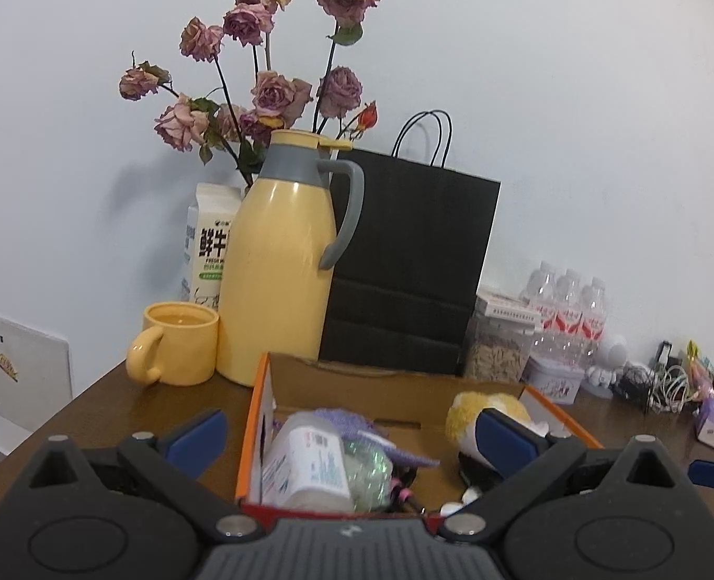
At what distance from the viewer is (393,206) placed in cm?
57.3

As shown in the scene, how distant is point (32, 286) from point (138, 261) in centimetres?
34.5

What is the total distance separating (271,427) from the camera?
35.8cm

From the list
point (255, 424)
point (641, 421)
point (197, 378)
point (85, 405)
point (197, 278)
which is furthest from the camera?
point (641, 421)

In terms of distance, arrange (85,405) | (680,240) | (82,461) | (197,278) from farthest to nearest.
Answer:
(680,240) > (197,278) > (85,405) > (82,461)

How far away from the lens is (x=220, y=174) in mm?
662

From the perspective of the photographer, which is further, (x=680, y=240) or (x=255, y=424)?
(x=680, y=240)

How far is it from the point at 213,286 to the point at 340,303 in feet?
0.62

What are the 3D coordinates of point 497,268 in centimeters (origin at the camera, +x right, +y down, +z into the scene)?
(26.1, -4.3, 69.3)

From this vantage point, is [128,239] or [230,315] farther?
[128,239]

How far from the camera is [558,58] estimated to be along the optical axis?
606mm

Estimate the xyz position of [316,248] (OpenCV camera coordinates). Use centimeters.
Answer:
(-4.6, -4.8, 44.4)

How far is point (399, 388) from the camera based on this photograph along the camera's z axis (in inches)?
16.82

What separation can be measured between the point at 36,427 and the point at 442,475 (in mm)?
1076

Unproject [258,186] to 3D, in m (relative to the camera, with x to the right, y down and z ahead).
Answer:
(-0.115, -0.122, 0.439)

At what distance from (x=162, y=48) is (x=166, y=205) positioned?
0.34m

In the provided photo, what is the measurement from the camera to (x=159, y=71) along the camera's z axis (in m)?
0.47

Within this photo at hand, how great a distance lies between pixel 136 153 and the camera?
25.63 inches

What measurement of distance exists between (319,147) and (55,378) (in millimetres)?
847

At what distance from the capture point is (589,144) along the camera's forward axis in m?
0.64

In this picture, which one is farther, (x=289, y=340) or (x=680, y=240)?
(x=680, y=240)

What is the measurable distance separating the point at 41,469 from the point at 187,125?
467 millimetres

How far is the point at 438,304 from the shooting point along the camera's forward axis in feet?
1.93
